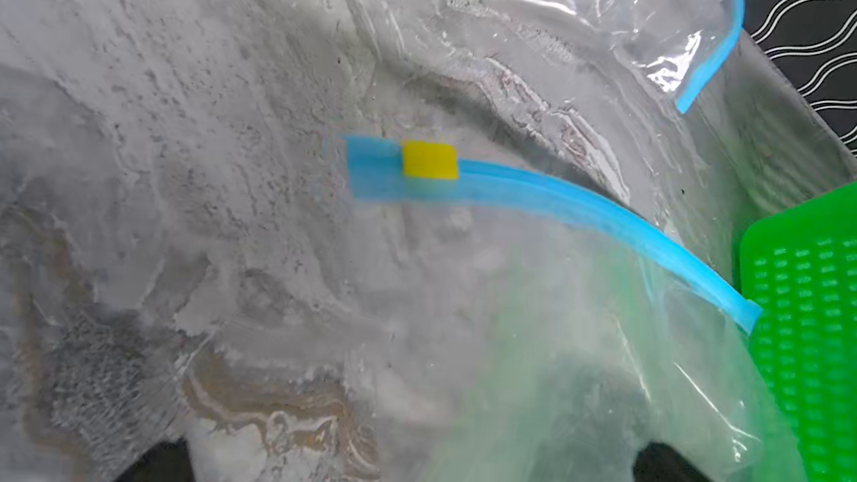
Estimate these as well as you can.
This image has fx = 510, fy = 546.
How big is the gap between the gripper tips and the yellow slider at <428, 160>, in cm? 13.8
